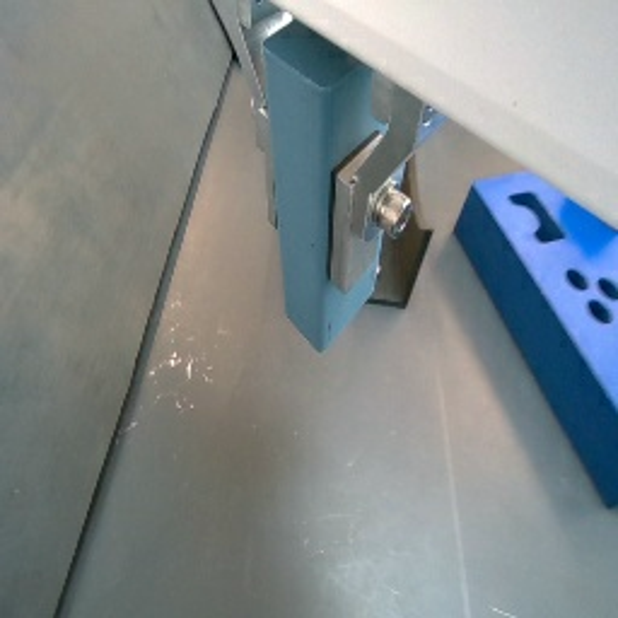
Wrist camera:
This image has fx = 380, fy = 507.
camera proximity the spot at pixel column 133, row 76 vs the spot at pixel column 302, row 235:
The spot at pixel column 302, row 235.
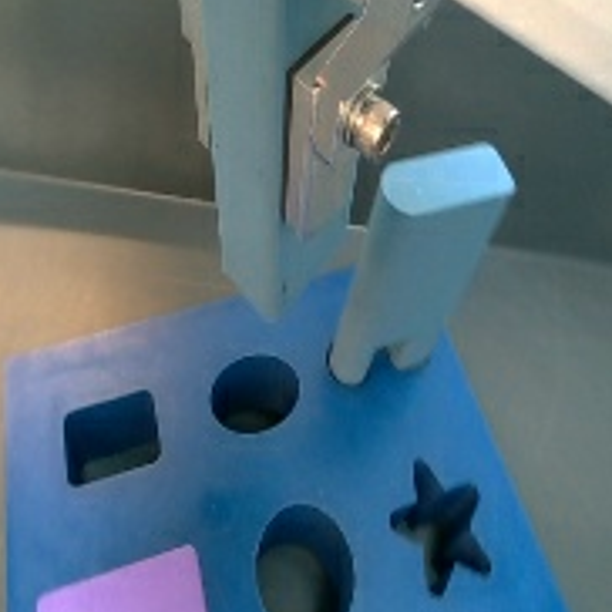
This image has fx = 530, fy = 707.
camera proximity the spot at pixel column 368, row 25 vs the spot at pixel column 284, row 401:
The spot at pixel column 368, row 25.
